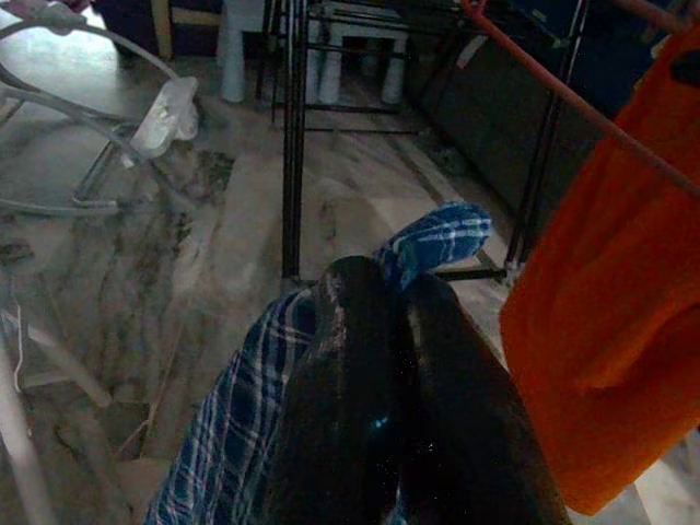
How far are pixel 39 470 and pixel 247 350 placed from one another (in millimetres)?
396

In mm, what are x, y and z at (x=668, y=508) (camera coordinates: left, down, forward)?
(-573, 452, 817)

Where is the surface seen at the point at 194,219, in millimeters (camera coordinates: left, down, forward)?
(373, -99, 1022)

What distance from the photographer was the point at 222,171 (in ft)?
3.808

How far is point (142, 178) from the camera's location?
1.073 meters

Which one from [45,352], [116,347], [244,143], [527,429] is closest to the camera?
[527,429]

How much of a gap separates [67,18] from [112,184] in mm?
380

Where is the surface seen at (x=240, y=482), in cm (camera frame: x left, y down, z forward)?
(2.9, 5.6, 11.1)

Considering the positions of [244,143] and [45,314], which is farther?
[244,143]

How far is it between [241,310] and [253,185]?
395 mm

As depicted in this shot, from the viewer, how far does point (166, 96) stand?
1.034m

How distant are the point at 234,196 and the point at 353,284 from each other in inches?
42.73

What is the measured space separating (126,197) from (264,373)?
105.6 centimetres

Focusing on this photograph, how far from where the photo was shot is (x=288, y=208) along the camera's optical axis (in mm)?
832

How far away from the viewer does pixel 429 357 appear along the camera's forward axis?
6.6 centimetres

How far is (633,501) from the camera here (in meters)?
0.807

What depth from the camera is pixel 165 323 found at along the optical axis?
83.3cm

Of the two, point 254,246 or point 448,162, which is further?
point 448,162

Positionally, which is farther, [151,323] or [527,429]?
[151,323]

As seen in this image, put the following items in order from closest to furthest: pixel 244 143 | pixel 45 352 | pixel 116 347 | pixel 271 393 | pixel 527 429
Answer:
pixel 527 429
pixel 271 393
pixel 45 352
pixel 116 347
pixel 244 143

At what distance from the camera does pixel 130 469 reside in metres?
0.661

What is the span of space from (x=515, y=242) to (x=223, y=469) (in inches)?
41.62

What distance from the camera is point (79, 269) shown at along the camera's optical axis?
34.10 inches
